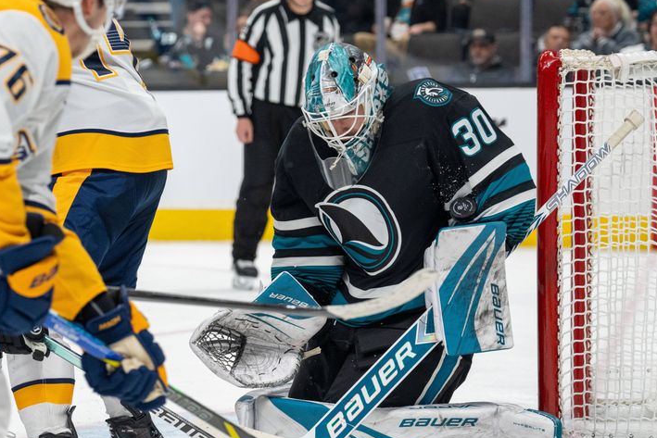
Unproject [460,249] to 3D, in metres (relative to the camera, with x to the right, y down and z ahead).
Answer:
(0.26, 0.06, 4.53)

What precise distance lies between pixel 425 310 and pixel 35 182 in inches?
58.2

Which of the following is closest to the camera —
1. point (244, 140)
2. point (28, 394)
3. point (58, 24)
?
point (58, 24)

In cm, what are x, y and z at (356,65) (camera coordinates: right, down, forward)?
(6, -31, 463)

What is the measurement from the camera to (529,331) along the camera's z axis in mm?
8052

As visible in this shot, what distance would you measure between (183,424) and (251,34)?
6.13 metres

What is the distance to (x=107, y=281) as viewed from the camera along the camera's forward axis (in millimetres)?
5048

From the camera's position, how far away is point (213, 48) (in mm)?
13129

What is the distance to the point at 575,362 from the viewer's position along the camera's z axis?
520 cm

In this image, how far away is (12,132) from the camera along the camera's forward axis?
2.99 metres

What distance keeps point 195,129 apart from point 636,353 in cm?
766

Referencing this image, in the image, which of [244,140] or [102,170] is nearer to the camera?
[102,170]

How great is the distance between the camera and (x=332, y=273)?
5070 mm

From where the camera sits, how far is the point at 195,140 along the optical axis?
1271 centimetres

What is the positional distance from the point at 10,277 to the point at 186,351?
14.6 feet

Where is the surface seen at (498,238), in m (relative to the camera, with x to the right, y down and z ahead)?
(0.34, 0.04, 4.55)

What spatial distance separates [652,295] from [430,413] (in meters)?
1.02

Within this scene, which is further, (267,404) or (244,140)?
(244,140)

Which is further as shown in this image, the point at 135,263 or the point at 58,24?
the point at 135,263

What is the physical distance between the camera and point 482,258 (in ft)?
14.9

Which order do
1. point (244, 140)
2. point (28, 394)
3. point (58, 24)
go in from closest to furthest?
point (58, 24)
point (28, 394)
point (244, 140)

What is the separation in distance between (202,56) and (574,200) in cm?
800

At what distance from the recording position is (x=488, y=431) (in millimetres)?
4541
